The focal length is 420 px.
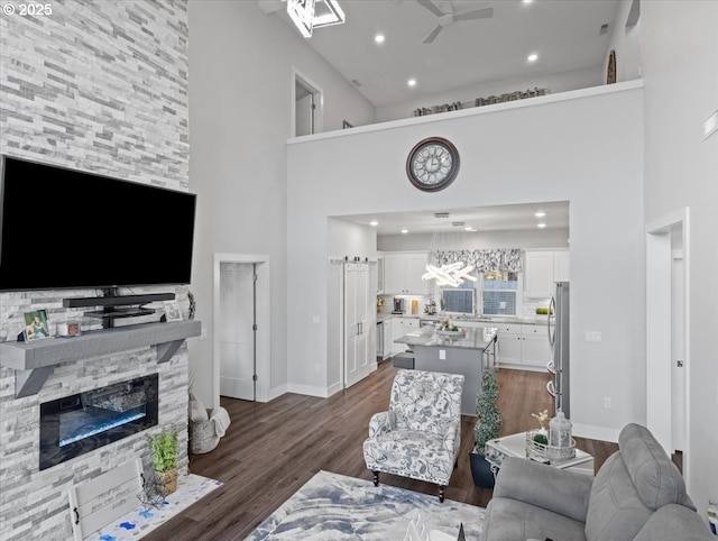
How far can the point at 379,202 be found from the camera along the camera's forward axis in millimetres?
5766

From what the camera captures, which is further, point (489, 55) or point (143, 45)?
point (489, 55)

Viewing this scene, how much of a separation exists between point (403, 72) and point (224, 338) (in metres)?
5.86

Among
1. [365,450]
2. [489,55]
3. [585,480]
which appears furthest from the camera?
[489,55]

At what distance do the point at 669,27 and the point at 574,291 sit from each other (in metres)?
2.57

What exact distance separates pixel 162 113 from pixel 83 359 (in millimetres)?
2143

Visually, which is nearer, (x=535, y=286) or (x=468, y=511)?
(x=468, y=511)

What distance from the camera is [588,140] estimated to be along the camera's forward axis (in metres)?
4.63

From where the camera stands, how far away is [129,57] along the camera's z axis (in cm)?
337

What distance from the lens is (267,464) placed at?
4.01m

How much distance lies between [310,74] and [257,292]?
12.8 feet

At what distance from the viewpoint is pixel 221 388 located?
242 inches

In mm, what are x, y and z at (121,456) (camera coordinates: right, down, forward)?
(-1861, 1456, 3266)

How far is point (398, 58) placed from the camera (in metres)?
7.47

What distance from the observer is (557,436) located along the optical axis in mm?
2926

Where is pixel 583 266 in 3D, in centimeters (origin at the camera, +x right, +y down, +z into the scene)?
(251, -4, 465)

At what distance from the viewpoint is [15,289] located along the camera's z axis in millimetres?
2539

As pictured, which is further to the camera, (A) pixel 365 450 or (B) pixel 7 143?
(A) pixel 365 450

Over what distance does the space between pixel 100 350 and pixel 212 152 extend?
2.89 meters

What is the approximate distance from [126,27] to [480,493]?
4765 mm

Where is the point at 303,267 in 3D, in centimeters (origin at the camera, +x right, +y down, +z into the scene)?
(-83, -4, 625)

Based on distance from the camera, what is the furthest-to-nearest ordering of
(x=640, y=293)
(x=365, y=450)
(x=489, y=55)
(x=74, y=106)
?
(x=489, y=55) > (x=640, y=293) > (x=365, y=450) > (x=74, y=106)

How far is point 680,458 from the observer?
13.3 feet
